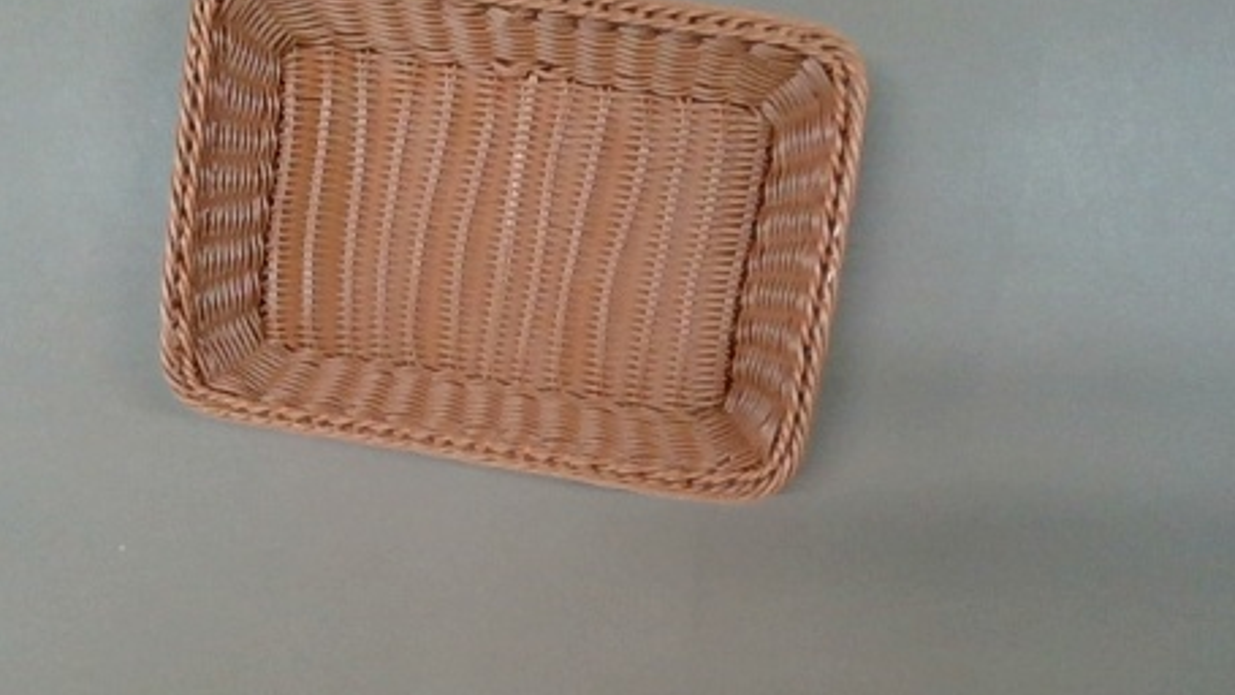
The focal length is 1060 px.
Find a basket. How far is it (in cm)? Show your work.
Pixel: (508, 221)
Endpoints: (175, 171), (838, 273)
Size in pixels = √((838 - 175)² + (273 - 171)²) = 671 px
Real size ≈ 34.5 cm
Distance = focal length · real size / size in pixels = 1060 · 34.5 / 671 = 54.5 cm
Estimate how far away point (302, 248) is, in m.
0.605
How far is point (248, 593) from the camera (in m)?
0.640
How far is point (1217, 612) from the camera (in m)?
0.611
